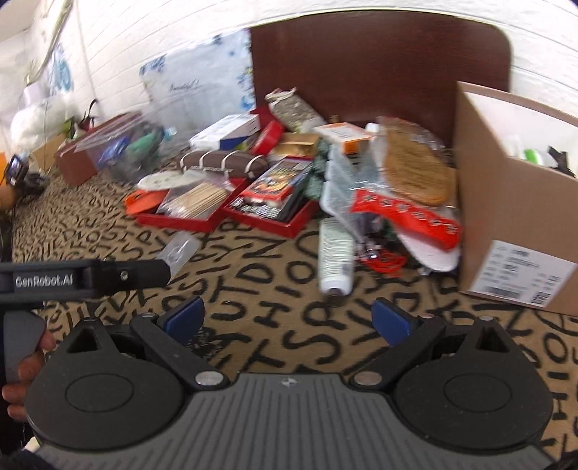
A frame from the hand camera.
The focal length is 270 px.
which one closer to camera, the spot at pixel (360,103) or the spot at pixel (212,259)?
The spot at pixel (212,259)
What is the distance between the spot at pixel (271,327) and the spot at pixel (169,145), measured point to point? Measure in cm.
About 50.8 cm
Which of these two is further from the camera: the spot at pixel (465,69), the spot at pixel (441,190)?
The spot at pixel (465,69)
